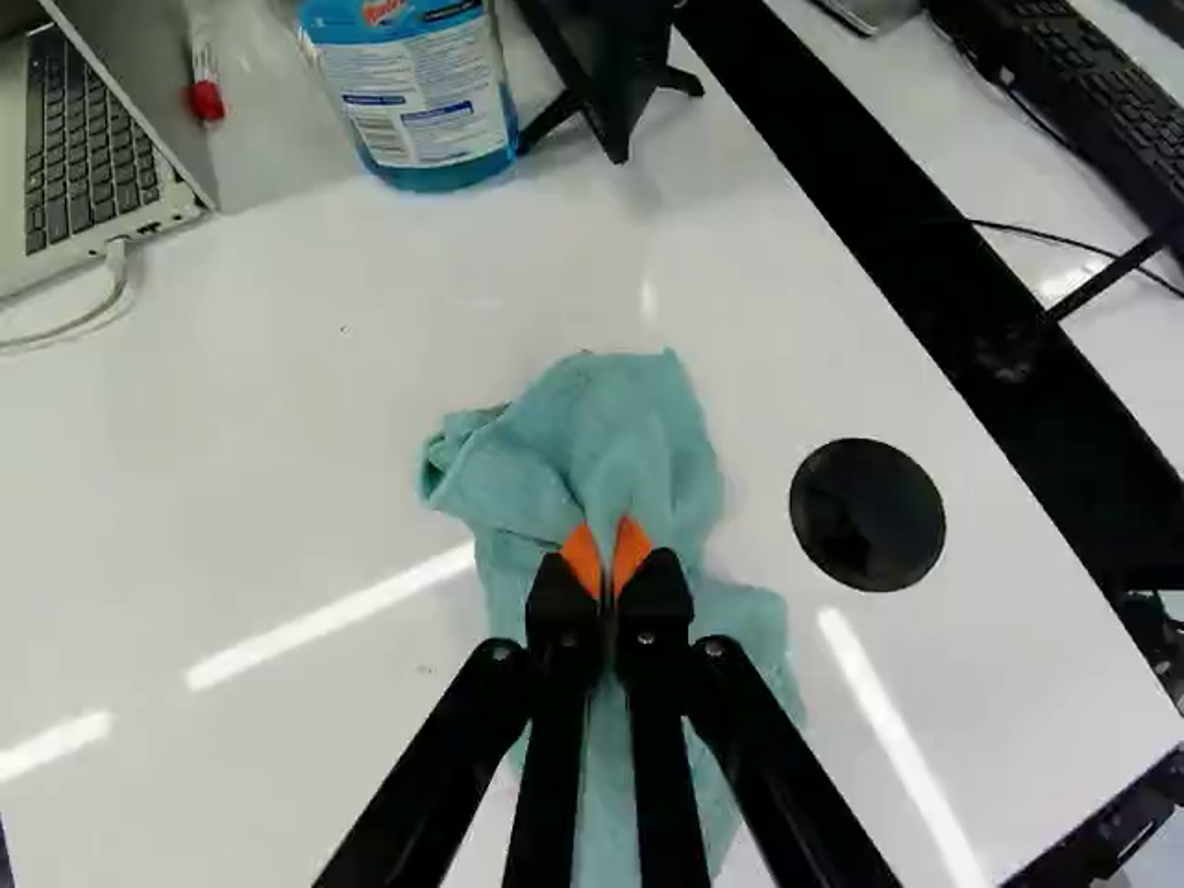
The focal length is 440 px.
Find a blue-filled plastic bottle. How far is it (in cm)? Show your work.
Pixel: (417, 95)
Endpoints: (333, 95), (509, 95)
Size in pixels = 509 - 333 = 176 px
Physical size ~ 10.2 cm
Depth = focal length * physical size / size in pixels = 440 * 10.2 / 176 = 25.5 cm
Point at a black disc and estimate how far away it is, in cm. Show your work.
Pixel: (866, 515)
Endpoints: (808, 456), (926, 574)
Size in pixels = sqrt((926 - 808)**2 + (574 - 456)**2) = 167 px
Physical size ~ 9.0 cm
Depth = focal length * physical size / size in pixels = 440 * 9.0 / 167 = 23.7 cm
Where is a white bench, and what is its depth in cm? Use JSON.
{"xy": [261, 444], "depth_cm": 26.5}
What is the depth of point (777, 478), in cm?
26.2
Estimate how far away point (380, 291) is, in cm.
29.6
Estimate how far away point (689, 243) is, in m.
0.308
